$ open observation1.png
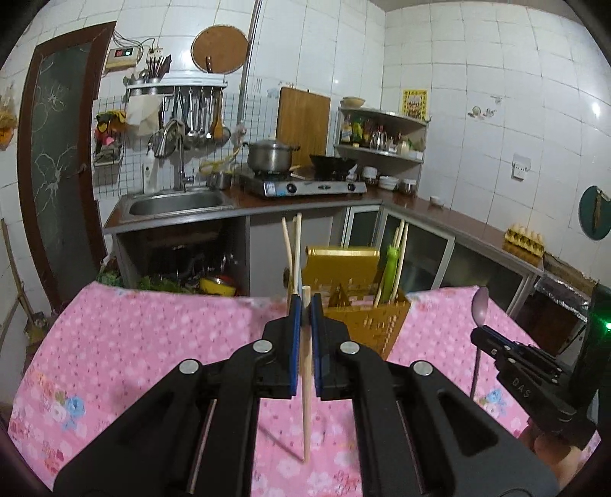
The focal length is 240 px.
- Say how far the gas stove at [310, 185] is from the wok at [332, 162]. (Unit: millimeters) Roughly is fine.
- ~288 millimeters.
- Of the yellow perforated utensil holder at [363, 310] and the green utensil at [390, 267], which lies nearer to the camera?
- The yellow perforated utensil holder.
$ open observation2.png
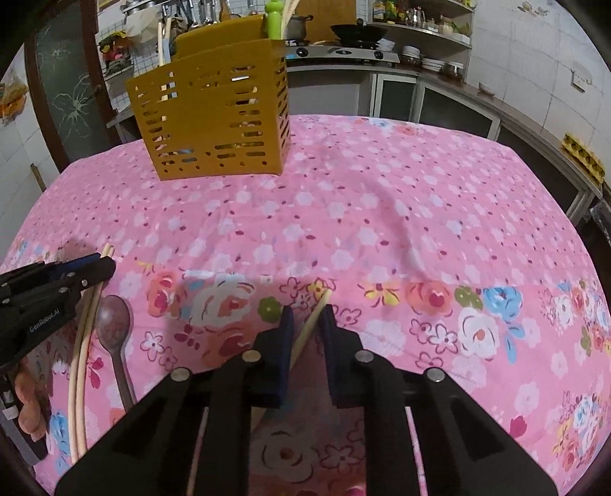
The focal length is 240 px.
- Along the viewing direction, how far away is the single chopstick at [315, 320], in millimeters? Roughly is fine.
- ~125 millimeters.
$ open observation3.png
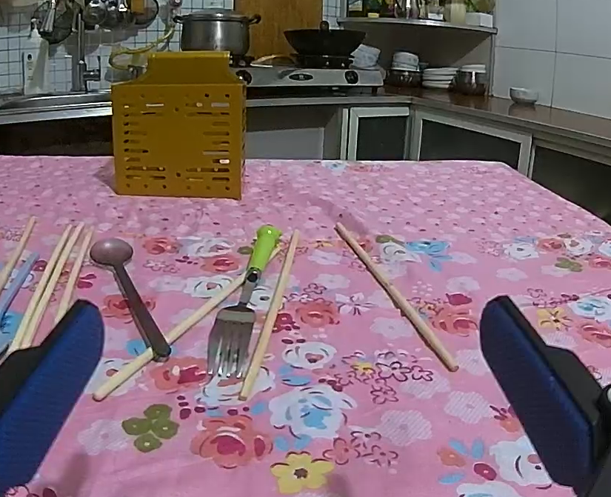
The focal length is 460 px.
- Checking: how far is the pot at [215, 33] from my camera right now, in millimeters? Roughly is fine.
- ~1368 millimeters.
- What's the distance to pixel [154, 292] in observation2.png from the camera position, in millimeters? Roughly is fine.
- ~137 millimeters.
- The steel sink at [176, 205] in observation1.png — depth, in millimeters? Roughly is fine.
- ~1028 millimeters.
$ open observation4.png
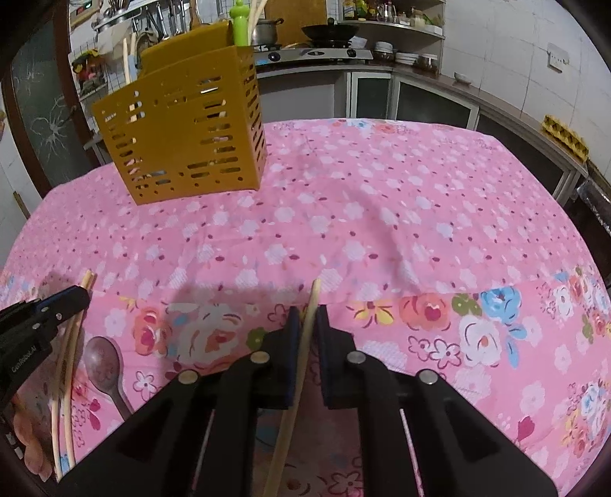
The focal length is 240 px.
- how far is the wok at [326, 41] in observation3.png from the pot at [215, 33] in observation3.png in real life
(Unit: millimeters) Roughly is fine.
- ~422 millimeters.
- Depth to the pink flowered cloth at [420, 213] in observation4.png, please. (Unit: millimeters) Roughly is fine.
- ~174 millimeters.
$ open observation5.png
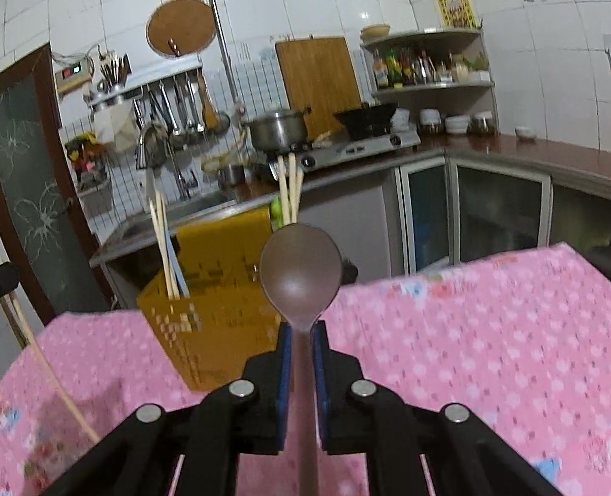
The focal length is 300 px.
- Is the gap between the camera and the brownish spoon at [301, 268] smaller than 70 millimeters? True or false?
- False.
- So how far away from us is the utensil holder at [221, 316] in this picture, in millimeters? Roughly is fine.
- ~245 millimeters.
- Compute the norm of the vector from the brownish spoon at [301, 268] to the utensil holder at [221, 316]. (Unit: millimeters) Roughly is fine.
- ~146 millimeters.
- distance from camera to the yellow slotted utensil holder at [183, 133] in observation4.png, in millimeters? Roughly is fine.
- ~160 millimeters.
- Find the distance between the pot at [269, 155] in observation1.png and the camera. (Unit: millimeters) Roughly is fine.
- ~1151 millimeters.
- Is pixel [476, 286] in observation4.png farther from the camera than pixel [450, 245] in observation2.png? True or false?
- False.
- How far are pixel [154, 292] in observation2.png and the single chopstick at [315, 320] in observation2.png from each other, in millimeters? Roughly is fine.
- ~111 millimeters.
